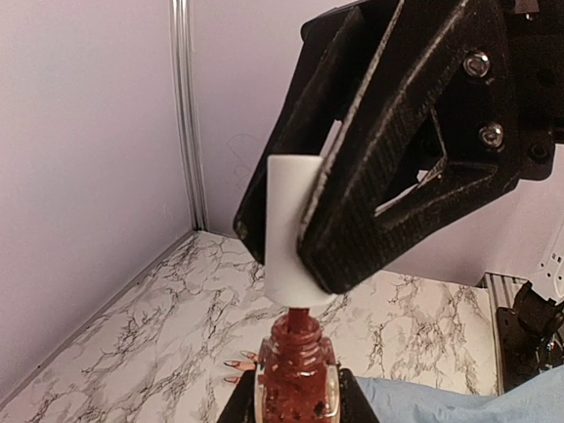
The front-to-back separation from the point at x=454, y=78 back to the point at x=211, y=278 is 23.1 inches.
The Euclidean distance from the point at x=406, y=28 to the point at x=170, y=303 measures 24.6 inches.
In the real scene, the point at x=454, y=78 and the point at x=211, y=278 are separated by 25.2 inches, point to point.
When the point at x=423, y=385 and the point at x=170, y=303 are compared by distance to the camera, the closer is the point at x=423, y=385.
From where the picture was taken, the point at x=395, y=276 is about 25.4 inches away.
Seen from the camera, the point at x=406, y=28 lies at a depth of 2.5 inches.
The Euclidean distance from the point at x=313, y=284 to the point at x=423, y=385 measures 17.8 inches.
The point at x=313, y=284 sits 2.5 inches from the camera.
